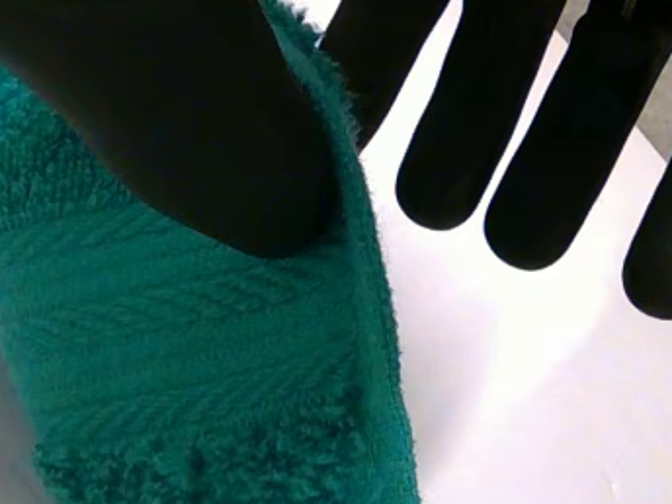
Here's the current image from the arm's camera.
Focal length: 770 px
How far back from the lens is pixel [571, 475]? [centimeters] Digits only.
27.2
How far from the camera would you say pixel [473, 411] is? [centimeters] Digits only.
26.4
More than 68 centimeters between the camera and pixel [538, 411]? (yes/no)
No.
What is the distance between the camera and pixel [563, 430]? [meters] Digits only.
0.287
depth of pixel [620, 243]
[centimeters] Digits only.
42.5
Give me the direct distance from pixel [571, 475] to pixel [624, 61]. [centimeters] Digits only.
19.0
